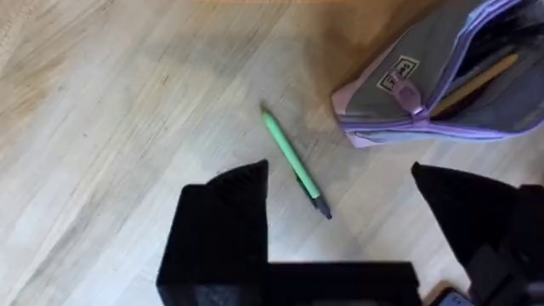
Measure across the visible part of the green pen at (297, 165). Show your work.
Physical size: about 15.2 cm
Edge pixels: (261, 107), (329, 218)
Size in pixels = sqrt((329 - 261)^2 + (218 - 107)^2) = 130 px
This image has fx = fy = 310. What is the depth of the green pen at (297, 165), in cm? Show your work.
Depth = focal length * physical size / size in pixels = 310 * 15.2 / 130 = 36.2 cm
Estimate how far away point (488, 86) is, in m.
0.33
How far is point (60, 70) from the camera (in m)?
0.31
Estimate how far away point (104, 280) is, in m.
0.35
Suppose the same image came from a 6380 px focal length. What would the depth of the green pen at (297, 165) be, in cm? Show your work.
Depth = focal length * physical size / size in pixels = 6380 * 15.2 / 130 = 746.0 cm
